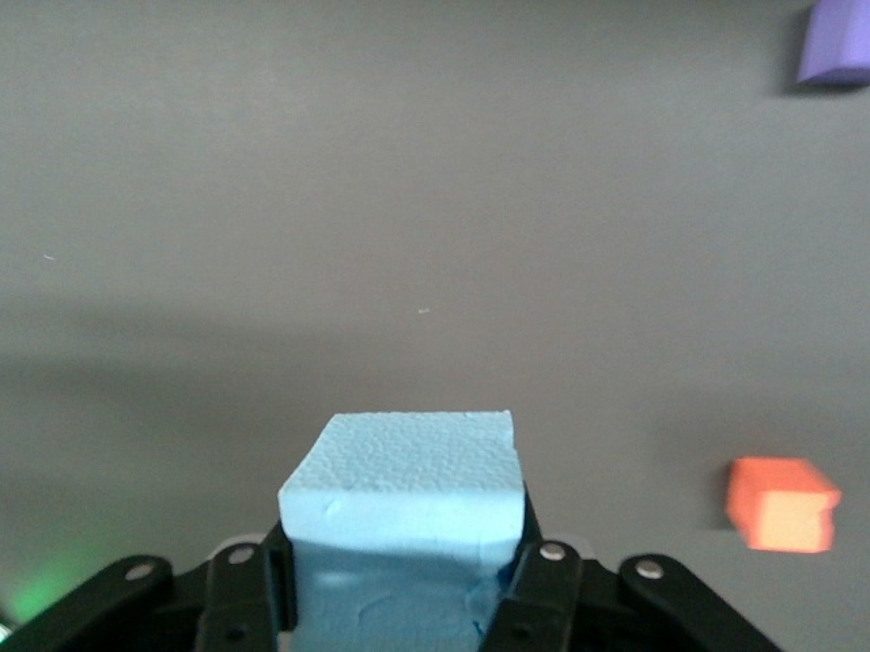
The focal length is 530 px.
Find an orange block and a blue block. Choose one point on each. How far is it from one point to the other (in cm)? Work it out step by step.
Orange block: pixel (780, 505), depth: about 46.5 cm
Blue block: pixel (407, 469), depth: about 13.1 cm
Gap in the image plane: about 33.7 cm
Depth gap = 46.5 - 13.1 = 33.4 cm
Distance = sqrt(gap in the image plane^2 + depth gap^2) = sqrt(33.7^2 + 33.4^2) = 47.4 cm
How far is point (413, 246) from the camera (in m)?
0.517
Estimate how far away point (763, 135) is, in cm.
45.0
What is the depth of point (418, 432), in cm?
15.5
